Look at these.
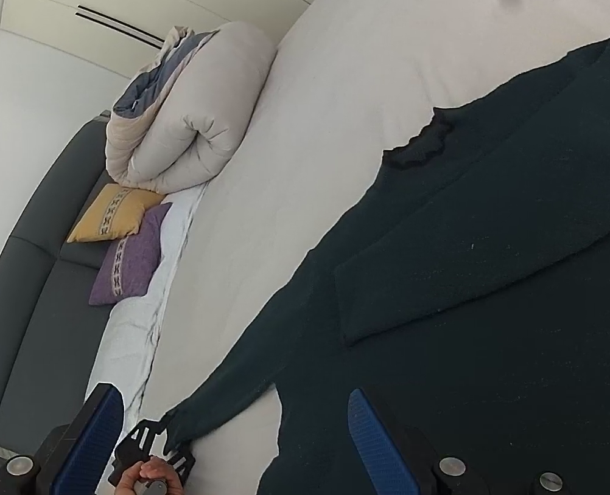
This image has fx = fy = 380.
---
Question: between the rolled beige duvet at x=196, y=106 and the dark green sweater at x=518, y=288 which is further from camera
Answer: The rolled beige duvet

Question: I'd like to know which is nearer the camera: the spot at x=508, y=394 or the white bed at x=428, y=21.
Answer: The spot at x=508, y=394

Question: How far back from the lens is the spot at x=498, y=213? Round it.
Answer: Approximately 38 cm

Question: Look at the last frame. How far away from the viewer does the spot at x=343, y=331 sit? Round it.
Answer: Approximately 51 cm

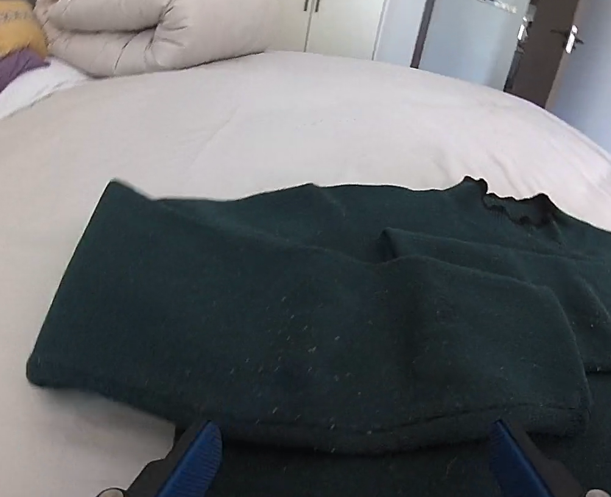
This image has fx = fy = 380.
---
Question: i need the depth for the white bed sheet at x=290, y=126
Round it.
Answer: Approximately 47 cm

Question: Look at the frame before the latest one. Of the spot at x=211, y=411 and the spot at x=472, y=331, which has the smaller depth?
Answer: The spot at x=472, y=331

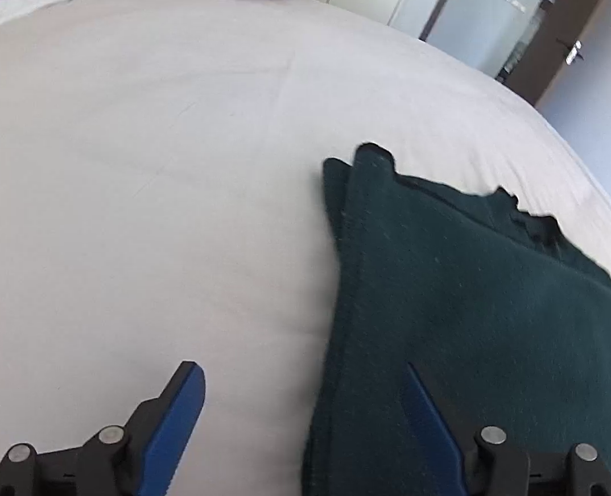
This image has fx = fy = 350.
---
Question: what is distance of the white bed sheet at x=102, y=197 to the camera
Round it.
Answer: Approximately 18 cm

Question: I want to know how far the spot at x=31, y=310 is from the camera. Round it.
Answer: Approximately 12 cm

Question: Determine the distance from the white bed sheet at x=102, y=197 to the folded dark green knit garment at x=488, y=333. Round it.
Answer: Approximately 24 cm

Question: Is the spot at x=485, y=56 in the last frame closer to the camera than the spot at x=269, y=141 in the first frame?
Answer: No

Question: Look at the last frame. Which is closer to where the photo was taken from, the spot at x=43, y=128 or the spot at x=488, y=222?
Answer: The spot at x=43, y=128

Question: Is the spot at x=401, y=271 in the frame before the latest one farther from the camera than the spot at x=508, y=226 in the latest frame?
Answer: No

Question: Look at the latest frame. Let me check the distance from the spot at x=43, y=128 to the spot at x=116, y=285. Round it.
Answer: Approximately 17 cm

